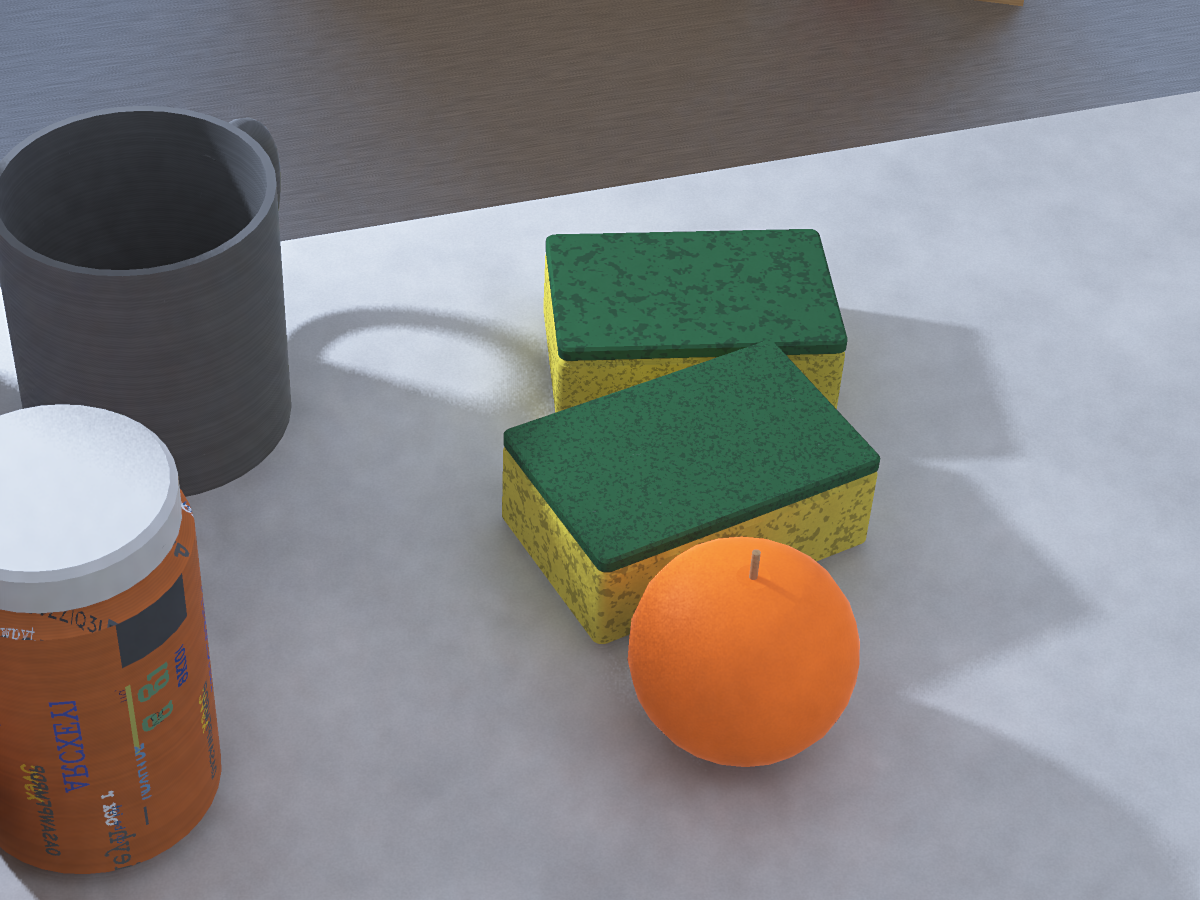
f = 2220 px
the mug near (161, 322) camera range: 69.6 cm.
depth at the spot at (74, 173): 75.2 cm.
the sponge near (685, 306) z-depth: 77.9 cm.
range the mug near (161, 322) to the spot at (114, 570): 15.5 cm.
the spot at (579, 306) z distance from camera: 77.6 cm.
